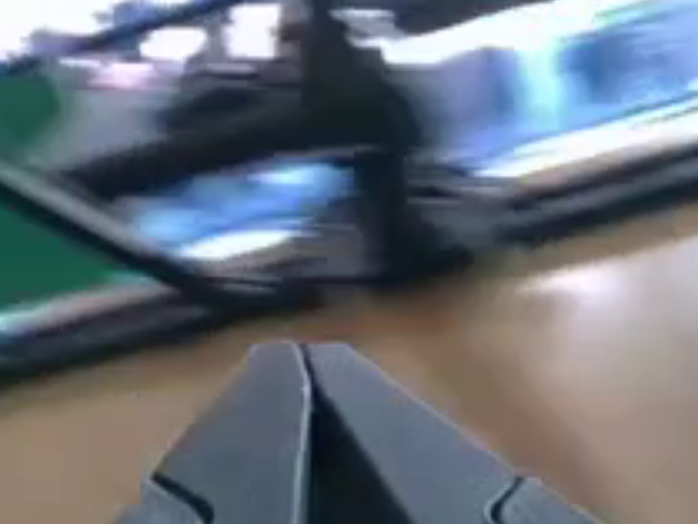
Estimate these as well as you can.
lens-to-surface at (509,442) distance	541 mm
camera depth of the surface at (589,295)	674 mm
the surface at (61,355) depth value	789 mm
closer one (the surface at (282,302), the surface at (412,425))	the surface at (412,425)
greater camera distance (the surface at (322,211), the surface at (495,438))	the surface at (322,211)
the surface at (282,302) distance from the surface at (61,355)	169 mm
